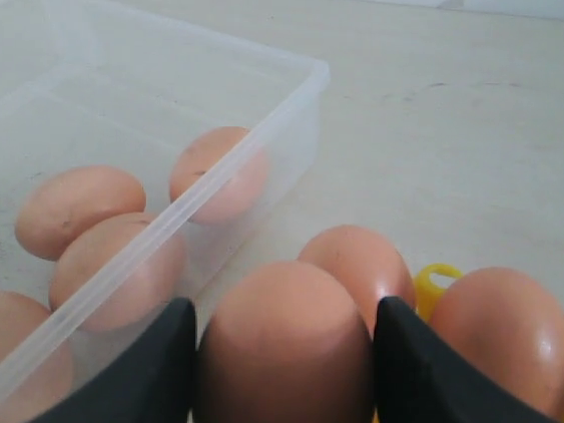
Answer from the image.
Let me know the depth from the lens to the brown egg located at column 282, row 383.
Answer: Its depth is about 91mm.
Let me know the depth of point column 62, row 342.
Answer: Its depth is about 177mm.
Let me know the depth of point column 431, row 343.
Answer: Its depth is about 94mm.
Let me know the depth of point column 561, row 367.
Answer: Its depth is about 129mm.
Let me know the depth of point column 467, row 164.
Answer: Its depth is about 279mm.
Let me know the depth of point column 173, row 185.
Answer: Its depth is about 237mm.
